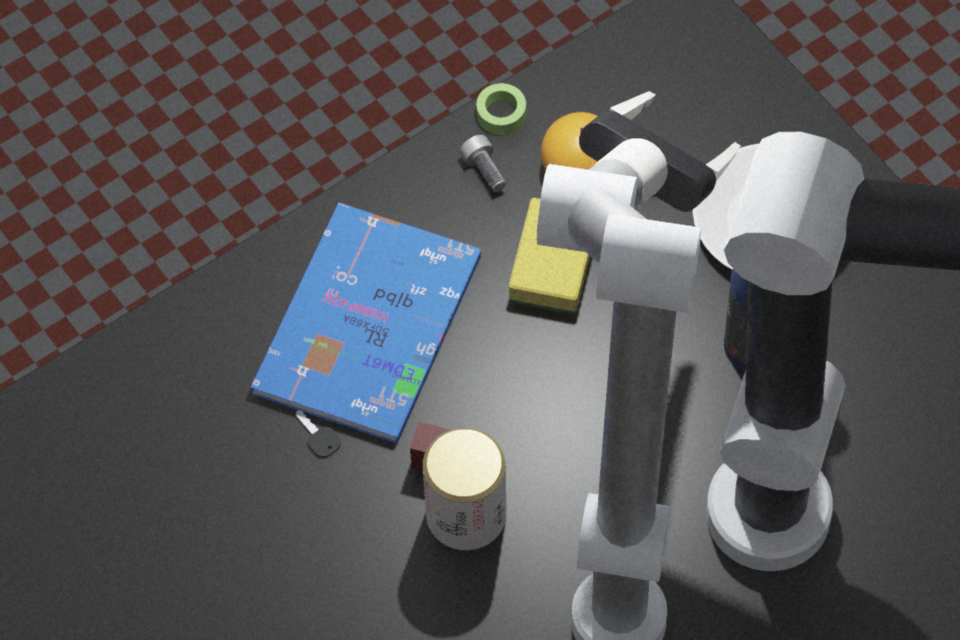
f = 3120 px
> is the key at (x=320, y=437) further away than 4 m from cam
a. Yes
b. No
b.
> Distance, the key at (x=320, y=437) to the can at (x=465, y=488)?
a. 0.2 m
b. 0.4 m
a.
> How distant is the spot at pixel (x=823, y=509) from the book at (x=367, y=322)?
a. 0.3 m
b. 0.5 m
b.
> Depth reading at the can at (x=465, y=488)?
a. 5.5 m
b. 2.8 m
c. 2.0 m
d. 3.9 m
b.
